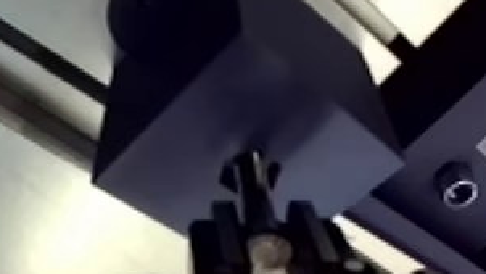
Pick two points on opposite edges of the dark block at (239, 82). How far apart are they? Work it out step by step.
Actual size ≈ 9.8 cm
Edges: (107, 97), (367, 69)
Apparent size = √((367 − 107)² + (97 − 69)²) = 262 px
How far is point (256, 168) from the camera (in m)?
0.19
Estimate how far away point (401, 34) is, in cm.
24.8
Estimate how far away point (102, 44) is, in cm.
24.8
